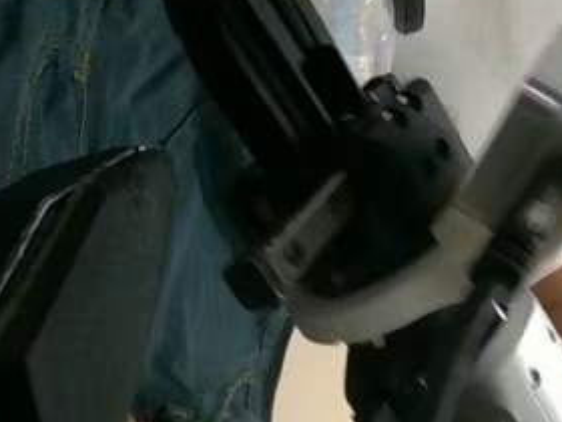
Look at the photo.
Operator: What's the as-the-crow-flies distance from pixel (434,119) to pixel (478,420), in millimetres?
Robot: About 81 millimetres
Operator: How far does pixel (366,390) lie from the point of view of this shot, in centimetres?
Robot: About 21.3 centimetres
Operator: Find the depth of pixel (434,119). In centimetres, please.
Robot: About 18.3 centimetres
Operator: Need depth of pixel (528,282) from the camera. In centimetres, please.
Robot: About 16.1 centimetres
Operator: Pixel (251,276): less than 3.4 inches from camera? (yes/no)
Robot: No
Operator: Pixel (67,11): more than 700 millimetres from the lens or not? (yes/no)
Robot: No
